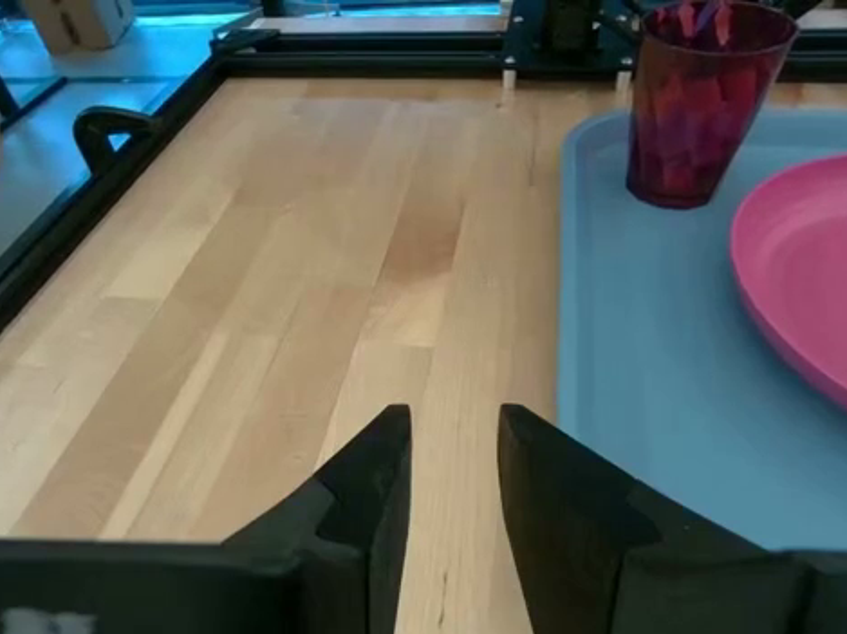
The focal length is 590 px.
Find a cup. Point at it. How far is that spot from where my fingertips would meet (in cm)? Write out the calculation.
Where the fingertips would meet: at (453, 433), depth: about 11.0 cm
Cup: at (692, 27), depth: about 38.5 cm
Ahead = object depth - fingertip depth = 38.5 - 11.0 = 27.5 cm
Right of the fingertips: about 18.5 cm
Down from the fingertips: about -22.1 cm
Distance = sqrt(ahead^2 + right^2 + down^2) = sqrt(27.5^2 + 18.5^2 + (-22.1)^2) = 39.8 cm
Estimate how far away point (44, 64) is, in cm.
324.3
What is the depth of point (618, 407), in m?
0.309
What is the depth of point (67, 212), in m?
0.456
